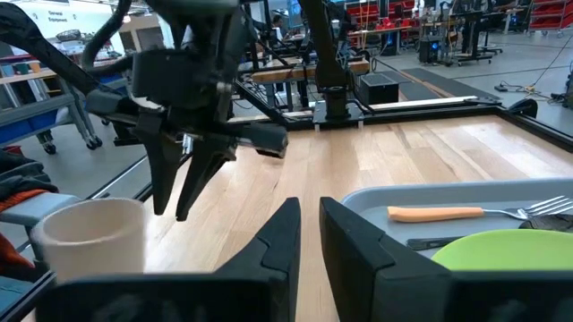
Give the lateral move that would center the gripper on the tray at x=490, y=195. Tell me briefly.

Looks like 25.6 cm right.

How far does the TCP still need to travel forward to reach the level of the tray? Answer in a sentence.

I'd say 23.9 cm.

Please estimate the fingertips' distance from the orange-handled fork. Tell me briefly.

About 40.4 cm straight-line.

